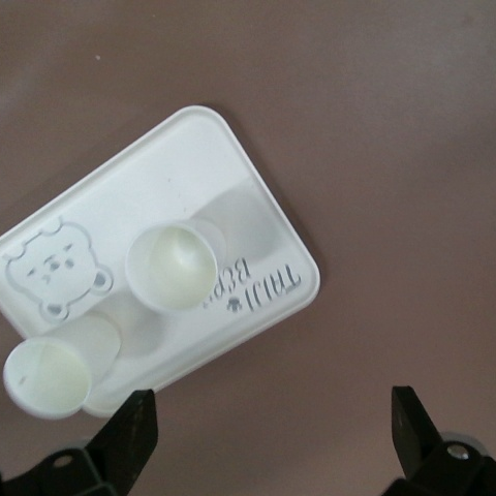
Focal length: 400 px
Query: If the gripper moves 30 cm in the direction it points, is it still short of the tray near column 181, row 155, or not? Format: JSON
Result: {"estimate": false}
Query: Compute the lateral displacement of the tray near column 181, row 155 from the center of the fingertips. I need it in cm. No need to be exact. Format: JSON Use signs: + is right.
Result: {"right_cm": -10}
